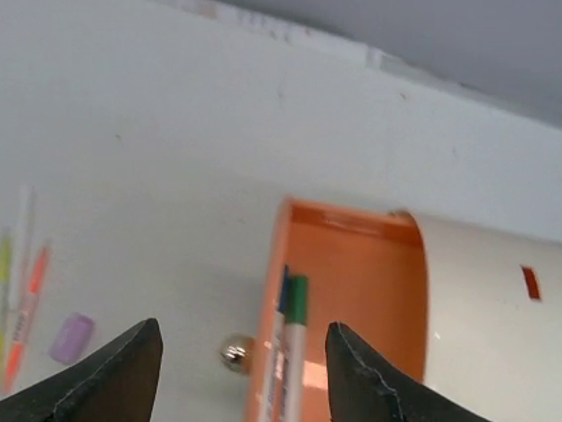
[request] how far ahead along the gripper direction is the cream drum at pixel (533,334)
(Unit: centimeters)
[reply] 5.6 cm
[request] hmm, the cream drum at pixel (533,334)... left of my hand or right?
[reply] Right
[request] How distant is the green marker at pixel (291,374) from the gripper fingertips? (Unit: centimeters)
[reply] 16.0 cm
